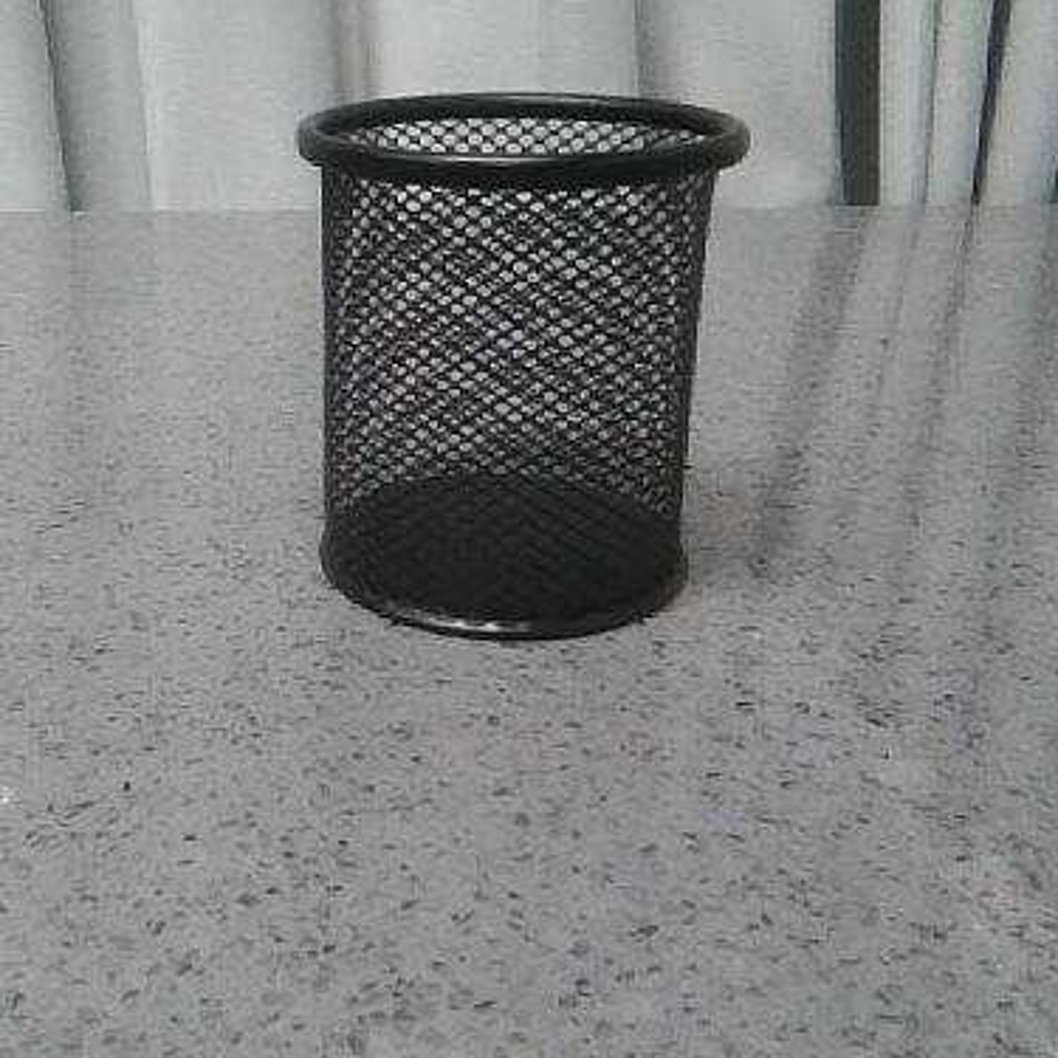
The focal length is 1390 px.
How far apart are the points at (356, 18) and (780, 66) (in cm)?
21.0
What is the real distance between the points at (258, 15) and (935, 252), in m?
0.355
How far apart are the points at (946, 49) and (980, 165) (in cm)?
6.5
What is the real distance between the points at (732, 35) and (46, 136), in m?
0.339
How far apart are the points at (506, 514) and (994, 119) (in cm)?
54.7
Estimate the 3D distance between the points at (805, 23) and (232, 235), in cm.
29.5
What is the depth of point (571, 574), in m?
0.275
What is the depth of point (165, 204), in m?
0.682
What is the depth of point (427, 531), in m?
0.278
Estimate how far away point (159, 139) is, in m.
0.666
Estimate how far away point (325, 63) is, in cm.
66.7
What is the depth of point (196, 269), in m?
0.683
